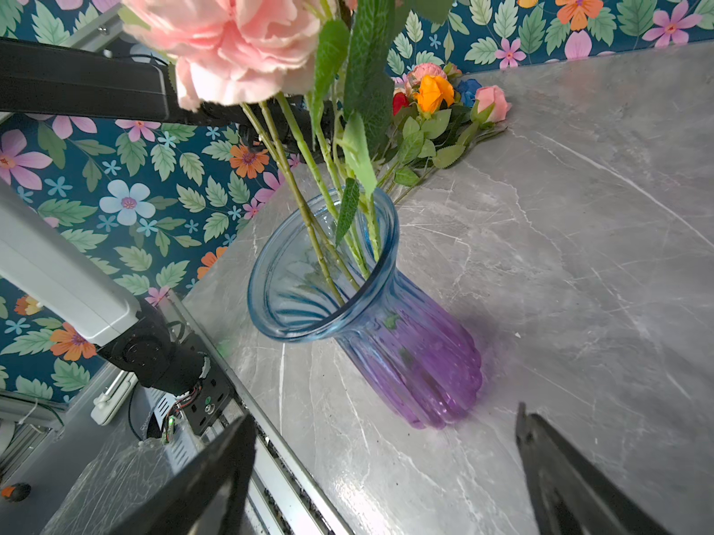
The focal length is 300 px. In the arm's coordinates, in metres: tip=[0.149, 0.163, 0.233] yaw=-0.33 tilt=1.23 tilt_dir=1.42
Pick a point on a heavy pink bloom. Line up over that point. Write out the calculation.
Heavy pink bloom: pixel (234, 46)
Going straight down, the gripper lands at: (505, 495)
Gap right in the image ≈ -0.011 m
Gap up in the image ≈ 0.090 m
Image right, in the arm's axes = (cos(yaw), sin(yaw)) = (cos(-0.33), sin(-0.33)) = (0.946, -0.324)
Image up, in the arm's axes = (-sin(yaw), cos(yaw)) = (0.324, 0.946)
Move = gap right × image right + gap up × image up = -0.011 × (0.946, -0.324) + 0.090 × (0.324, 0.946) = (0.019, 0.089) m
Goal = tip + move = (0.149, 0.163) + (0.019, 0.089) = (0.168, 0.252) m
Distance to move = √(0.019² + 0.089²) = 0.091 m
Already lined up (within 0.02 m)? 0.091 ≥ 0.02, so no
